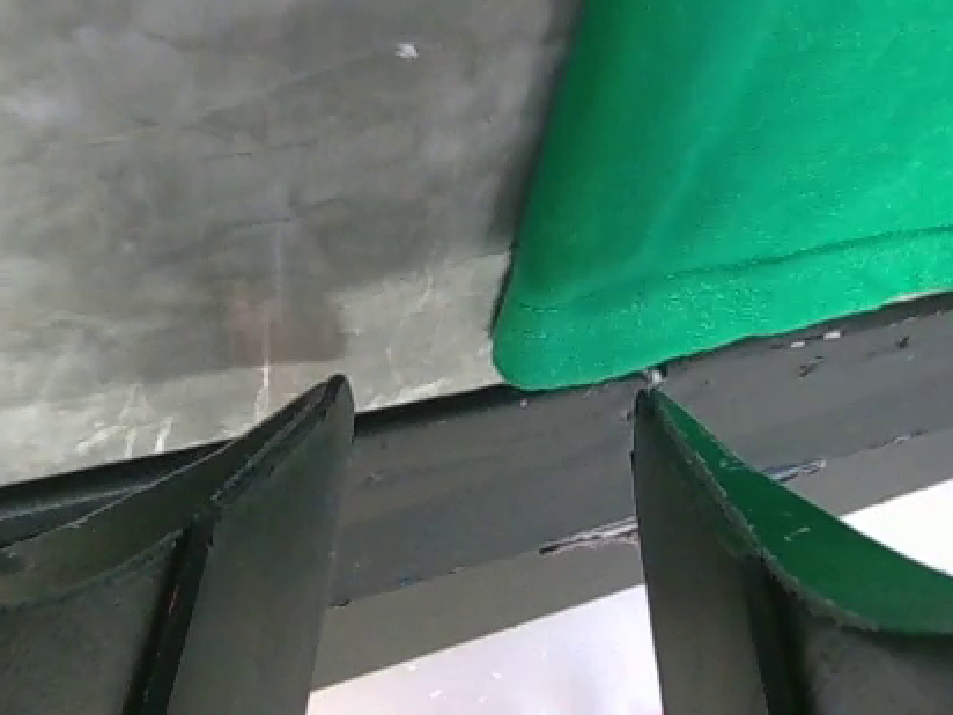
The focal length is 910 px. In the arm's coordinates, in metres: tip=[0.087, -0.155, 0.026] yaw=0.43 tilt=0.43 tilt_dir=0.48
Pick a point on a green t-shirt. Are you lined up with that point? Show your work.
Green t-shirt: pixel (924, 31)
Going straight down, the gripper lands at: (445, 312)
Offset right in the image ~ 0.083 m
Offset up in the image ~ 0.042 m
Image right, in the arm's axes = (cos(yaw), sin(yaw)) = (cos(0.43), sin(0.43)) = (0.909, 0.417)
Image up, in the arm's axes = (-sin(yaw), cos(yaw)) = (-0.417, 0.909)
Move = offset right * image right + offset up * image up = 0.083 * (0.909, 0.417) + 0.042 * (-0.417, 0.909) = (0.058, 0.073) m
New position = tip + move = (0.087, -0.155) + (0.058, 0.073) = (0.145, -0.082) m
Distance to move = sqrt(0.058**2 + 0.073**2) = 0.093 m
Lined up (within 0.02 m)? 0.093 >= 0.02, so no
